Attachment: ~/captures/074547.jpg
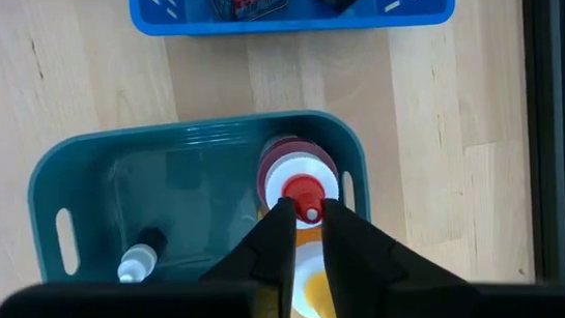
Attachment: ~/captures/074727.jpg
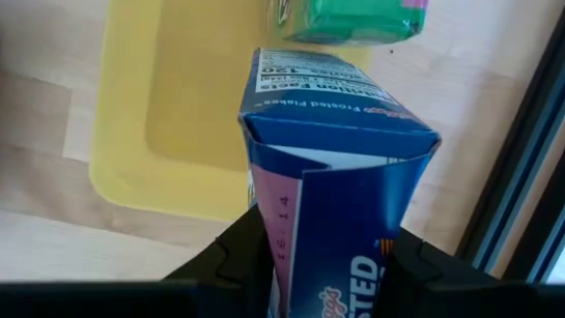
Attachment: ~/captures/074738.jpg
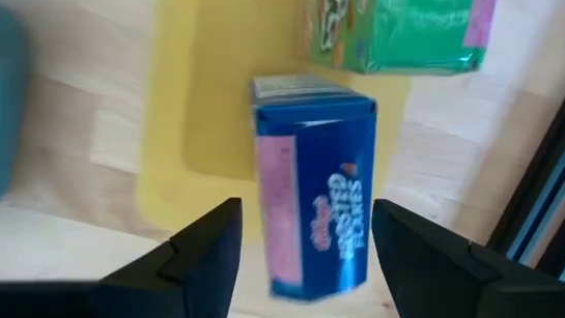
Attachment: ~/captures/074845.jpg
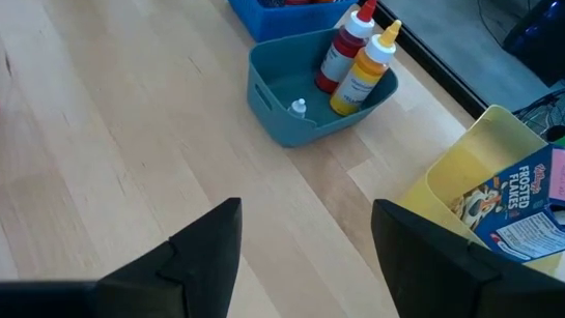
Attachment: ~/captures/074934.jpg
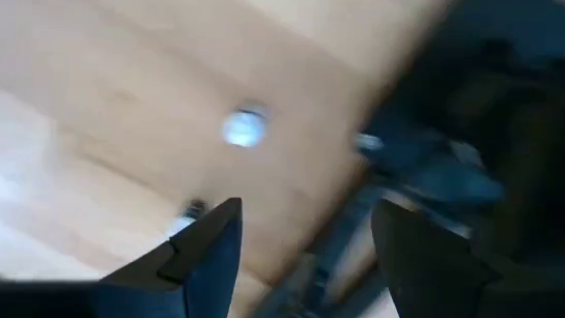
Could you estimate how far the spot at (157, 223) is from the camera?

Around 27.4 centimetres.

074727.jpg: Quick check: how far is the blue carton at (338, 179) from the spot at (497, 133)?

Around 25.6 centimetres.

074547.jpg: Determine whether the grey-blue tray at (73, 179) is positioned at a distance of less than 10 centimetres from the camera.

No.

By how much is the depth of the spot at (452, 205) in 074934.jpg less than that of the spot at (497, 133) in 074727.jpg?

5.0 centimetres.

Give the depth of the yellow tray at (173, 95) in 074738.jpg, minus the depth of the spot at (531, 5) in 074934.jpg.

4.9 centimetres.

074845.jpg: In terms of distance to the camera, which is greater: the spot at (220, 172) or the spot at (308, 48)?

The spot at (308, 48).

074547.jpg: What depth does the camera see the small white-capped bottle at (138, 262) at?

Around 17.5 centimetres.

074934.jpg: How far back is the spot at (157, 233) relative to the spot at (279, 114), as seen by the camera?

Around 4.8 centimetres.

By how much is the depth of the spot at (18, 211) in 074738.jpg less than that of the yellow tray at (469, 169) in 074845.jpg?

17.2 centimetres.

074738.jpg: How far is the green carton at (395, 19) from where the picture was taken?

Around 10.0 centimetres.

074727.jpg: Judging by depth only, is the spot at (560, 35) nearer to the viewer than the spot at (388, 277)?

No.

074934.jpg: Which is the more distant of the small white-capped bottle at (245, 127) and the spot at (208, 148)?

The spot at (208, 148).

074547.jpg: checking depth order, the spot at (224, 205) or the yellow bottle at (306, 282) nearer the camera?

The yellow bottle at (306, 282).

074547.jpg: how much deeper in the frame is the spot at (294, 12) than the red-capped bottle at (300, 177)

Around 8.7 centimetres.

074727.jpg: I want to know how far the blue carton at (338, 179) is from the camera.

Around 6.4 centimetres.

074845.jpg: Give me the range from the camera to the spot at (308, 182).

Around 33.6 centimetres.

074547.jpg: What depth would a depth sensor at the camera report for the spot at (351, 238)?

Around 7.7 centimetres.

